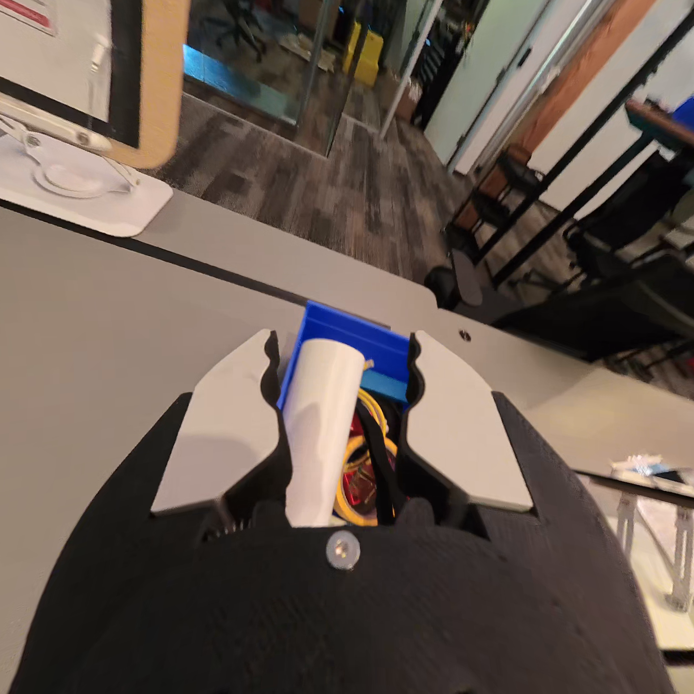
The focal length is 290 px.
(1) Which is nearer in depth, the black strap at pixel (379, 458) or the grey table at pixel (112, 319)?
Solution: the black strap
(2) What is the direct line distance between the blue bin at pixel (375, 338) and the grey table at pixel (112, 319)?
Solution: The distance is about 33 centimeters.
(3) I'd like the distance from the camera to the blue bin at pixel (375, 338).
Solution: The depth is 39 centimeters.
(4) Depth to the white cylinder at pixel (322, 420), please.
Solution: About 27 centimeters.
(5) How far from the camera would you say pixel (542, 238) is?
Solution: 204 centimeters from the camera.
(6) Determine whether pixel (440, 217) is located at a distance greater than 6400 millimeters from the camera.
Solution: Nope.
